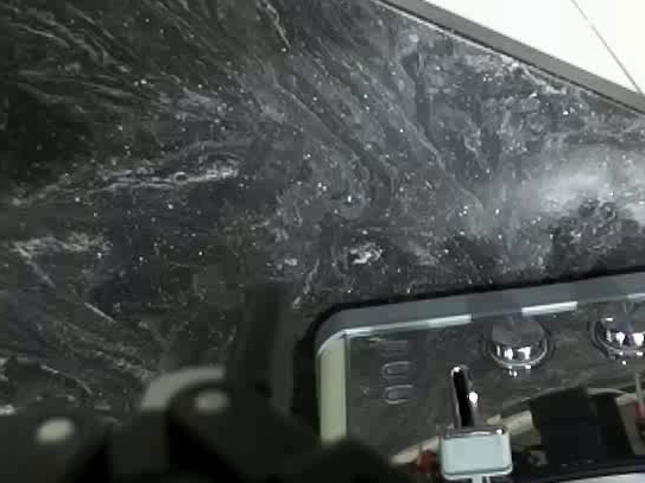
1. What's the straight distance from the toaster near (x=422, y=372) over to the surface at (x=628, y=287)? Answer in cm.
~13 centimeters
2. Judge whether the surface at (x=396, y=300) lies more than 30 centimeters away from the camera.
yes
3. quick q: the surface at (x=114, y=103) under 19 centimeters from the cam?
no
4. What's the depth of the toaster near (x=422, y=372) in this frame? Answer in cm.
45 centimeters or so.
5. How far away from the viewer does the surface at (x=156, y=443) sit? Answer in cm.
The camera is 11 centimeters from the surface at (x=156, y=443).
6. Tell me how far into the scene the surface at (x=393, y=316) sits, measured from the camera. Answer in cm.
It's 48 centimeters away.
